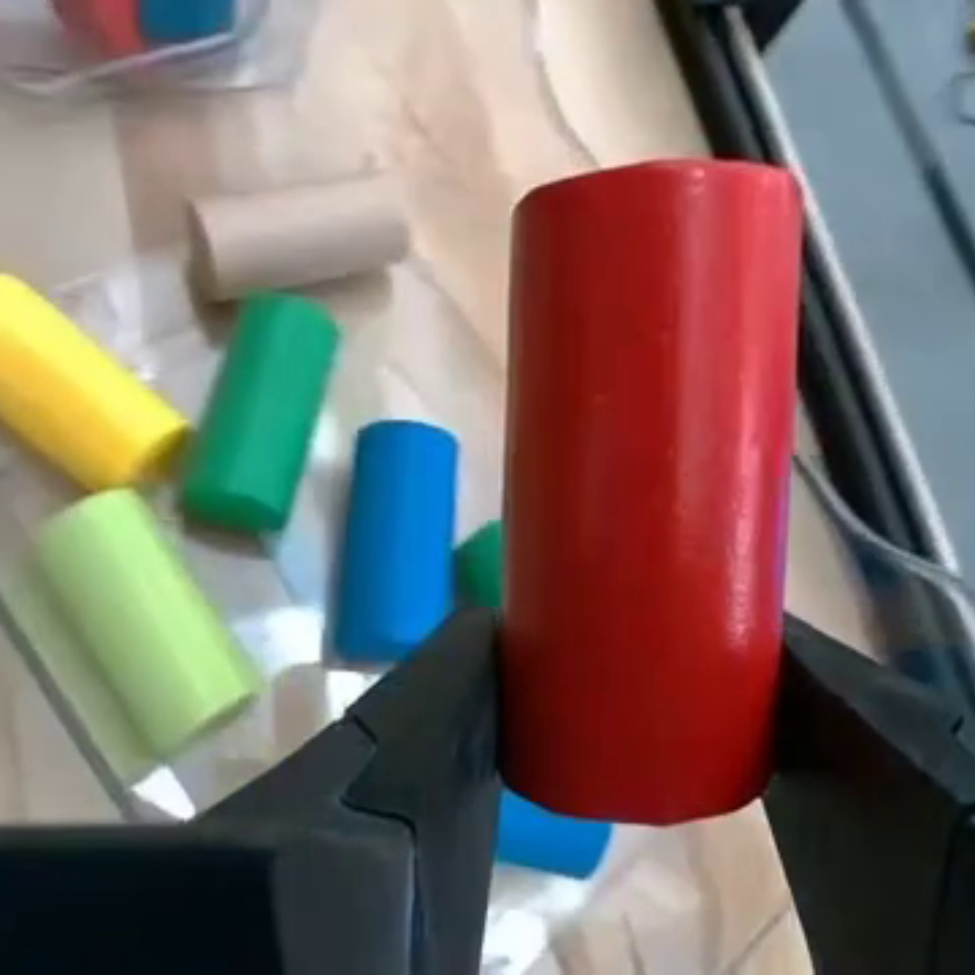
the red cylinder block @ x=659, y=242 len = 0.06m
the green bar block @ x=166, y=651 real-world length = 0.06m
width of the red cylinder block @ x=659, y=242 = 0.03m
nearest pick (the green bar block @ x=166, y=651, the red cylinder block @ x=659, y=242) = the red cylinder block
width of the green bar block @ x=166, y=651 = 0.03m
